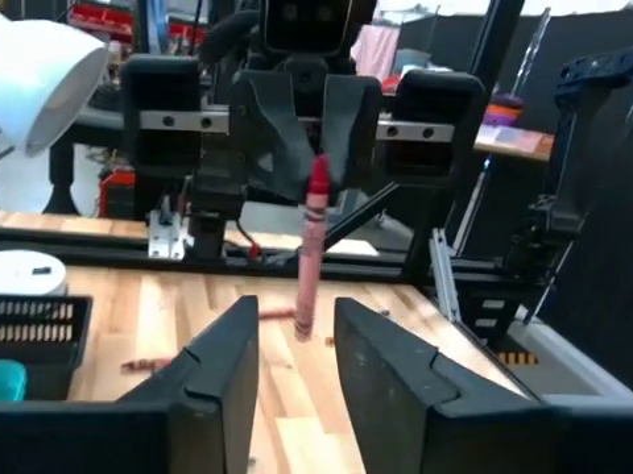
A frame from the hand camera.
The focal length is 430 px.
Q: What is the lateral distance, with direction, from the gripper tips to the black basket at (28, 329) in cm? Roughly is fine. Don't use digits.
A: Left twenty-five centimetres.
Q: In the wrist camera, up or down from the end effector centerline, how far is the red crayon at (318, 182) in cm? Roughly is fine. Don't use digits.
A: Up two centimetres.
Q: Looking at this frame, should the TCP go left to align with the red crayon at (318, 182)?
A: No.
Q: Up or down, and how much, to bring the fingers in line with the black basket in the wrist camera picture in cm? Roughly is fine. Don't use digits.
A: Down eighteen centimetres.
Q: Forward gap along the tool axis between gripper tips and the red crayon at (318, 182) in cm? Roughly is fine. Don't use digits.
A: Seven centimetres.
